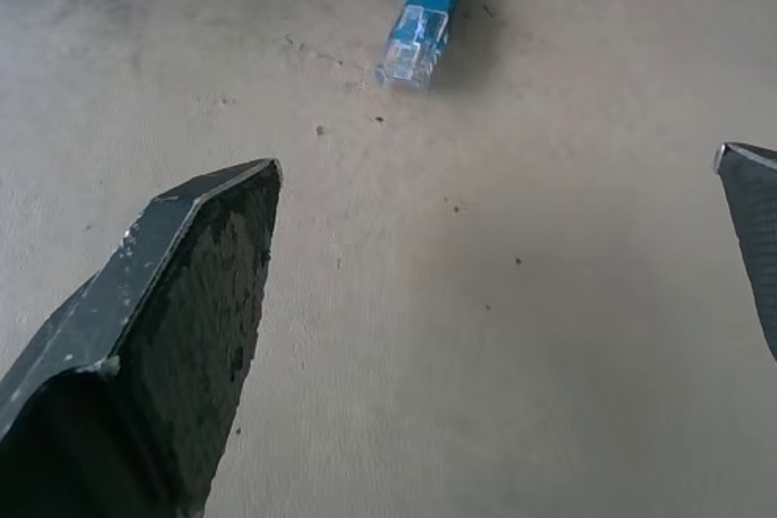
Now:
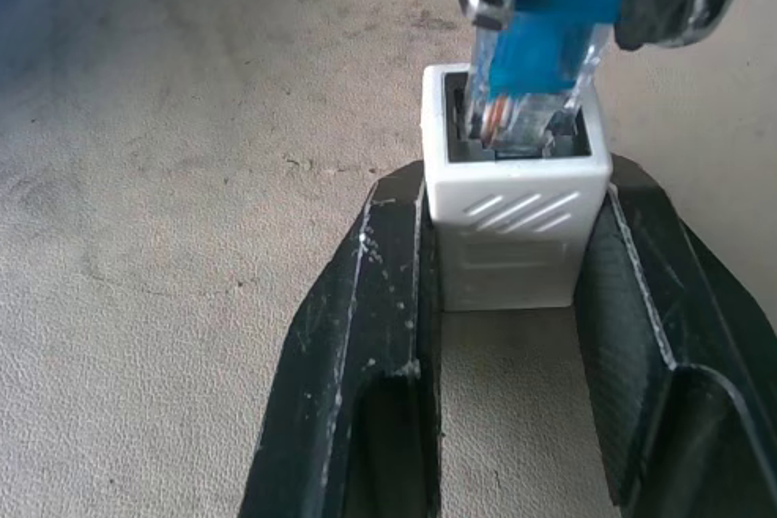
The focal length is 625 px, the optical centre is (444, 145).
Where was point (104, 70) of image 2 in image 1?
out of view
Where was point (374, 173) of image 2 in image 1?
[340, 64]
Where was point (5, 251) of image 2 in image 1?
[86, 36]
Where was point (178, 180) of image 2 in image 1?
[211, 30]
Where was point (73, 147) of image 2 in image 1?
out of view
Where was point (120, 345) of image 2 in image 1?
[135, 111]
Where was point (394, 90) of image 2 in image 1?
[379, 19]
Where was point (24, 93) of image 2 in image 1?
out of view
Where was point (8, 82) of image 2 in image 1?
out of view
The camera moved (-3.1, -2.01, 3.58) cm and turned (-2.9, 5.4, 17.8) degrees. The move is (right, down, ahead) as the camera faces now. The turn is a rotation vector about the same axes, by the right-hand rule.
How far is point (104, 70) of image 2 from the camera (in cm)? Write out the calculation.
Match in image 1: out of view, so can't triangulate
Depth by eye ~ 11.7 cm
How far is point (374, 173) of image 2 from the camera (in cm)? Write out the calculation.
Match in image 1: (340, 64)
Lens distortion: small
Without the rotation = (340, 64) rotated by (2.9, -5.4, -17.8) degrees = (253, 76)
Shift in x = 253 - 374 = -121 px
Pixels from centre = 253 - 444 = -191 px
Depth = (focal length * move right - pixels from centre * move ahead) / shift = (625 * (-3.1) - (-191) * 3.58) / (-121) = (-1937.5 - (-683.78)) / (-121) = -1253.72 / (-121) = 10.4 cm
